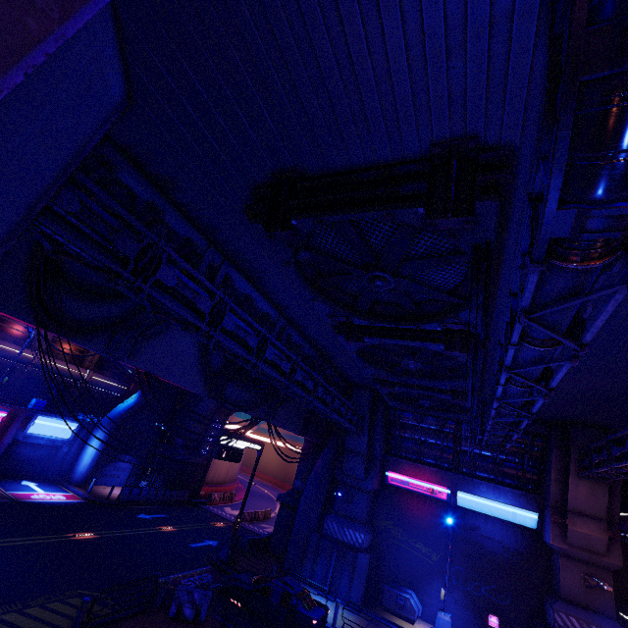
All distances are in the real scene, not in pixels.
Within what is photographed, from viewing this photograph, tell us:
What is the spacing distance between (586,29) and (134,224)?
744 centimetres

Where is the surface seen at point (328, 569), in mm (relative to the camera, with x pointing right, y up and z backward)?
(896, -16103, -19781)

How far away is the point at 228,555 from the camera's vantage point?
19.8m

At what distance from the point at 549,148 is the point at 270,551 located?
28.8m

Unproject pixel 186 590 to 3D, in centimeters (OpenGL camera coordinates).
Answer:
(-537, -1167, -1327)

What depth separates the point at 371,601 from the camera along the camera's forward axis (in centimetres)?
1969

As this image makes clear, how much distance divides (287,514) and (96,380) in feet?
80.4

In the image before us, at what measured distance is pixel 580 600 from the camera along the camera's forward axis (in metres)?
15.8

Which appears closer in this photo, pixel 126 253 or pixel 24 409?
pixel 126 253

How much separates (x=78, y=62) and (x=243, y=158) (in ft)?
10.0

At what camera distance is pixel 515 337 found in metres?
5.61

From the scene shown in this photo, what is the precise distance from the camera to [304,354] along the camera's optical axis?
728 inches

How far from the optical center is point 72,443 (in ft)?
89.8

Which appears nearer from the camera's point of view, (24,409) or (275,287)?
(275,287)

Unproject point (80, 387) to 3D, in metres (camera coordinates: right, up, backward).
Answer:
(-24.47, -7.68, -32.97)

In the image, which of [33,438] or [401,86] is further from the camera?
[33,438]

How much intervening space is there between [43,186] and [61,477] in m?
31.6

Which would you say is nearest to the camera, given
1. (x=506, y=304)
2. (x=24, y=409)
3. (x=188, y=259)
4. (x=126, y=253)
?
(x=126, y=253)

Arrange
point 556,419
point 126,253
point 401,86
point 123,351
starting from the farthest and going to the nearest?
point 556,419
point 123,351
point 126,253
point 401,86

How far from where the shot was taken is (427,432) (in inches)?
904

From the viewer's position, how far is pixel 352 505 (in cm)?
2167

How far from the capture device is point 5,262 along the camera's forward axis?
309 inches

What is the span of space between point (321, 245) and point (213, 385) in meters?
8.58
